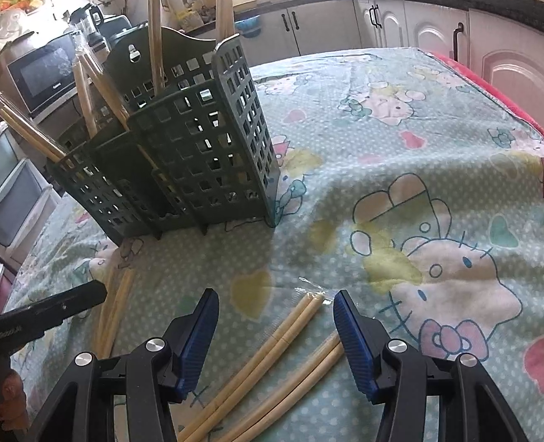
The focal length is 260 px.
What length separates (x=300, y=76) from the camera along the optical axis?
0.38m

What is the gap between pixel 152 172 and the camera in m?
0.16

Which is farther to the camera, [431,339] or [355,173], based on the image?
[355,173]

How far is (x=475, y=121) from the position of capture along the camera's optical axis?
0.649 ft

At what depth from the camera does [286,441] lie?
0.282ft

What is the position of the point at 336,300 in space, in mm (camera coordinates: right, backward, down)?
(30, -114, 37)

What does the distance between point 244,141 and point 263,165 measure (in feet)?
0.12

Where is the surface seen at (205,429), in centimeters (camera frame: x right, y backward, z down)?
(-3.5, -9.7, 10.8)

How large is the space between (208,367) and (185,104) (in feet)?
0.47

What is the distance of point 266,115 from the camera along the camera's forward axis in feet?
1.01

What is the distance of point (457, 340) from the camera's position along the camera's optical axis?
9.3cm

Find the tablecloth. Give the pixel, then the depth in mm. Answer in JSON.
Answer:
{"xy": [445, 167], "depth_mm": 154}

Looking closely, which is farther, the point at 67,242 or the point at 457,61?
the point at 457,61

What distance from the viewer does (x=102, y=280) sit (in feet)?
0.65

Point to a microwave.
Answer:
(45, 71)

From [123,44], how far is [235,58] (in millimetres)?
110

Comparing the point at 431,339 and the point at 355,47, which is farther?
the point at 355,47

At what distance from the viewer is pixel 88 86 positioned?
0.18m

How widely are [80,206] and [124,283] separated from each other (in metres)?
0.25
